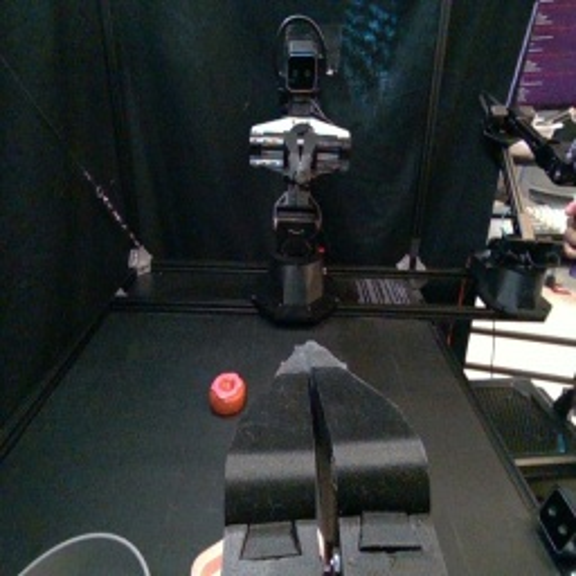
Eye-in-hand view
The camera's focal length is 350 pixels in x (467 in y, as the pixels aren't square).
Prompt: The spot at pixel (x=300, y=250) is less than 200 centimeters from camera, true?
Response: yes

